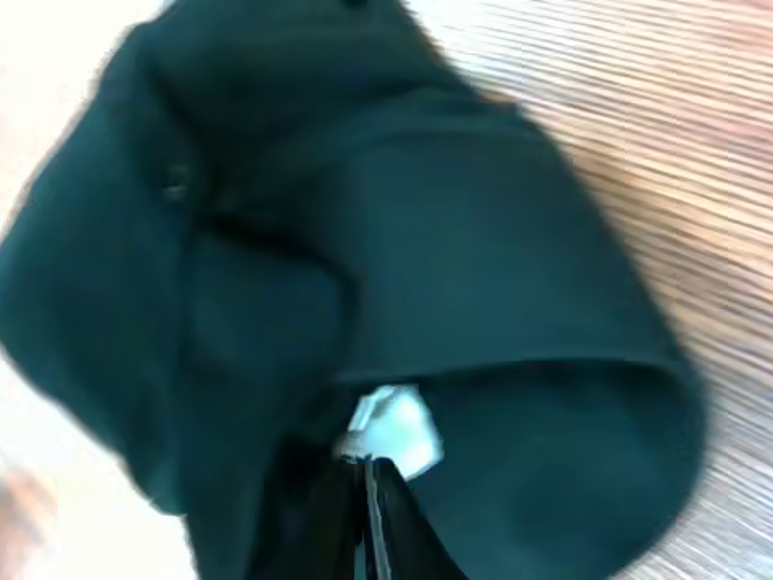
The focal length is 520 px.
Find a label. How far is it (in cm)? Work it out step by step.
Pixel: (396, 429)
Opposite edges: (356, 410), (441, 447)
Size in the image = √((441 − 356)² + (447 − 410)²) = 93 px
Physical size ≈ 2.5 cm
Depth = focal length × physical size / size in the image = 520 × 2.5 / 93 = 14.0 cm
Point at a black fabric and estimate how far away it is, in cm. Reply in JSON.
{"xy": [334, 240], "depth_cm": 16.0}
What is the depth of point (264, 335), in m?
0.161
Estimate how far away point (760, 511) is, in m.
0.139
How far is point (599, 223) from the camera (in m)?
0.145
